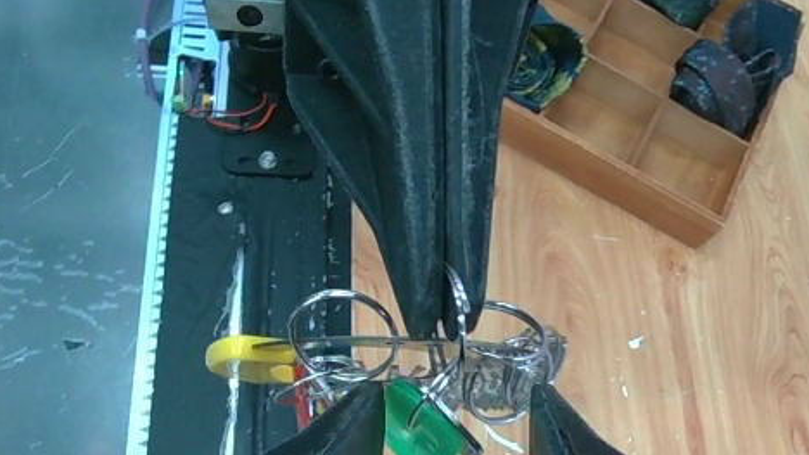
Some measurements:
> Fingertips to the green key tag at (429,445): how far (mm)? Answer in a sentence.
The Euclidean distance from the gripper fingertips to the green key tag at (429,445) is 13 mm.
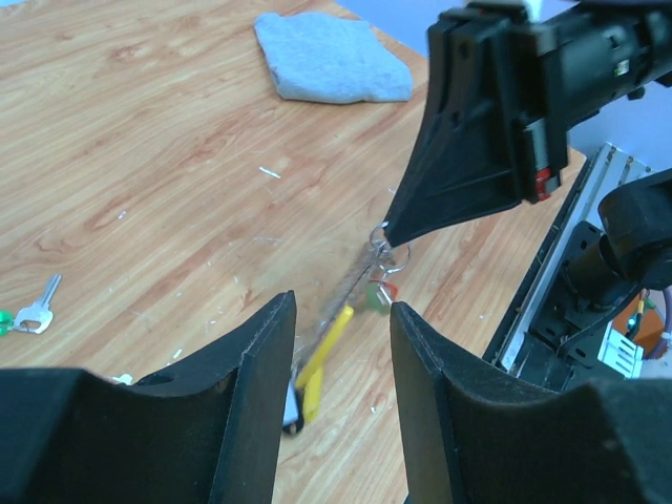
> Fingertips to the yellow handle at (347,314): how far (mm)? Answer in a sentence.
The Euclidean distance from the gripper fingertips to the yellow handle at (347,314) is 95 mm.
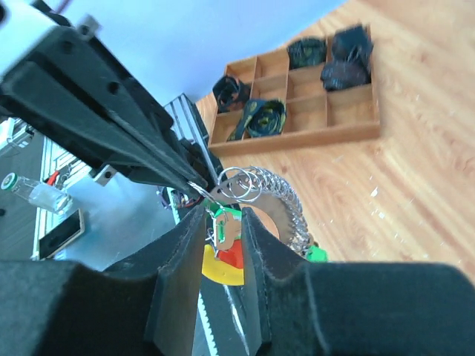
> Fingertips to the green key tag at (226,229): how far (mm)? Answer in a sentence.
The Euclidean distance from the gripper fingertips to the green key tag at (226,229) is 43 mm.
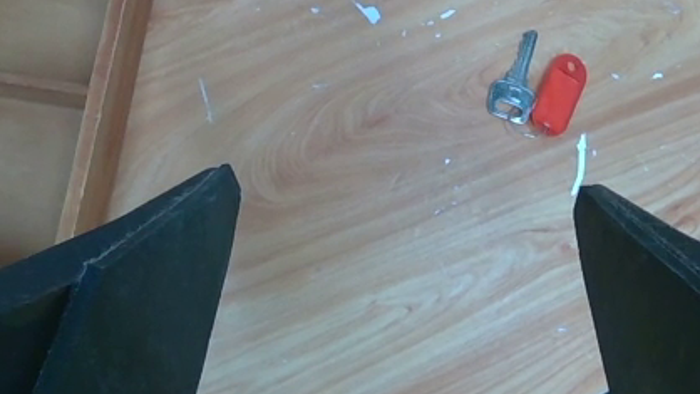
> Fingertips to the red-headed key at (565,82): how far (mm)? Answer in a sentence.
The Euclidean distance from the gripper fingertips to the red-headed key at (565,82) is 222 mm.
